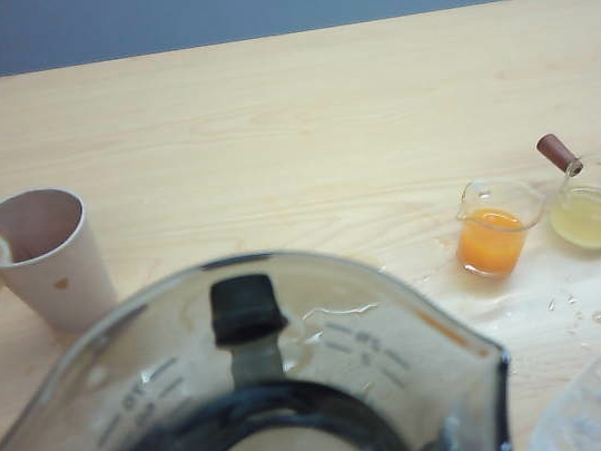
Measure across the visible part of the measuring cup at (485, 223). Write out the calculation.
Actual span ≈ 5.8 cm
Edge pixels: (458, 214), (524, 236)
Span in pixels = √((524 - 458)² + (236 - 214)²) = 70 px
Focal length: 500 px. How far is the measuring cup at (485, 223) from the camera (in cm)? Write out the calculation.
Depth = focal length · actual span / span in pixels = 500 · 5.8 / 70 = 41.4 cm
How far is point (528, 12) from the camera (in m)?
0.727
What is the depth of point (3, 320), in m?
0.400
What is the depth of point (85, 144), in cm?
55.0
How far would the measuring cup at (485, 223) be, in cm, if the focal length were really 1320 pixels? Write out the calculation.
Depth = focal length · actual span / span in pixels = 1320 · 5.8 / 70 = 109.4 cm
